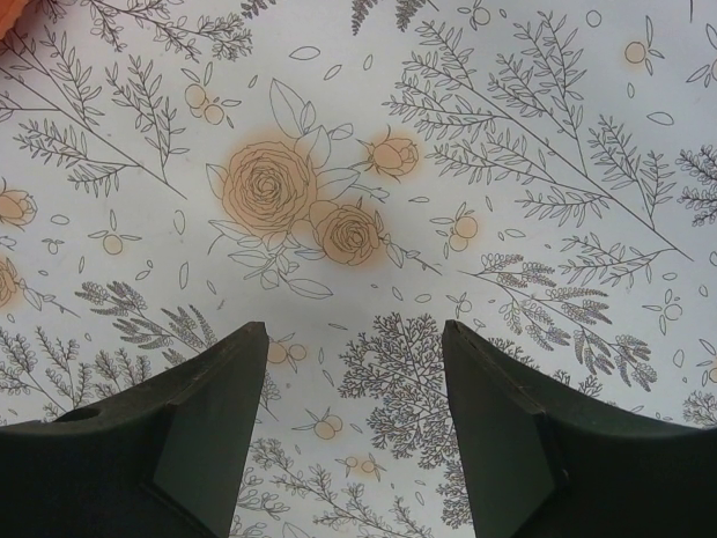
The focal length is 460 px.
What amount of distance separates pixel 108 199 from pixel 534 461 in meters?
0.200

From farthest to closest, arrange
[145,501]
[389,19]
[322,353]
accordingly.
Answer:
[322,353], [389,19], [145,501]

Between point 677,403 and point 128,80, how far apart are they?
0.960 feet

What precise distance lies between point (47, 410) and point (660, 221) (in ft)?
1.004

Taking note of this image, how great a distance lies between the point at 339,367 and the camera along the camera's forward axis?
0.218m

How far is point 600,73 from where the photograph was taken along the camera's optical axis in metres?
0.186

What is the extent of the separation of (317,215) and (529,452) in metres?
0.146

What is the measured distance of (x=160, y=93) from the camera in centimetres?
19.1

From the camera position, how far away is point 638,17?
181 mm

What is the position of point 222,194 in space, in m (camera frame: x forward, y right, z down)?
(0.200, -0.060, -0.033)

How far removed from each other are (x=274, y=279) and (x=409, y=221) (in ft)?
0.219

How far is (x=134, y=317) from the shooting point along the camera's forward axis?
0.701ft

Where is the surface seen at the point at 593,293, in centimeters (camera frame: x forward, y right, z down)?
(20.7, 10.8, 1.1)

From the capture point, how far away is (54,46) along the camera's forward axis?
0.187 metres

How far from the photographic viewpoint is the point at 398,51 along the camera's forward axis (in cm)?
18.6

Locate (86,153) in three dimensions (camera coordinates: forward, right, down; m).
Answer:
(0.197, -0.119, -0.050)

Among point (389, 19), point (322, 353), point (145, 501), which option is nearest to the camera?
point (145, 501)

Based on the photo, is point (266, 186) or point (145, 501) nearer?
point (145, 501)

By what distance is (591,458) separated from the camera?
0.054 m

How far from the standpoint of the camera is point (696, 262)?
0.667 feet

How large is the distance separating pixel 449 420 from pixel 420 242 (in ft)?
0.298

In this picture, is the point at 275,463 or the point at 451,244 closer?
the point at 451,244

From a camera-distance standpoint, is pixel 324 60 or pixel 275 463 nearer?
pixel 324 60
